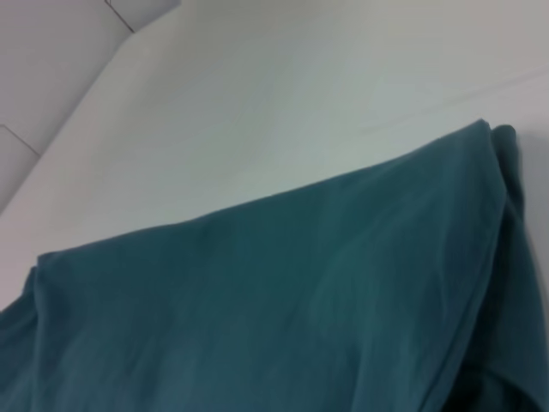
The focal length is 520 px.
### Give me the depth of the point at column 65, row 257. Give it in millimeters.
556

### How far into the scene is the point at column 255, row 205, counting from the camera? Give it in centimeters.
43.4

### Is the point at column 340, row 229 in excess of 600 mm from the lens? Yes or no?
No.

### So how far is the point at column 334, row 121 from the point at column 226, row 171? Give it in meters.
0.120

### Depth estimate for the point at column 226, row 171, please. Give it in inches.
19.9

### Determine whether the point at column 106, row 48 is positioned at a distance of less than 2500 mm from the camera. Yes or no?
Yes.

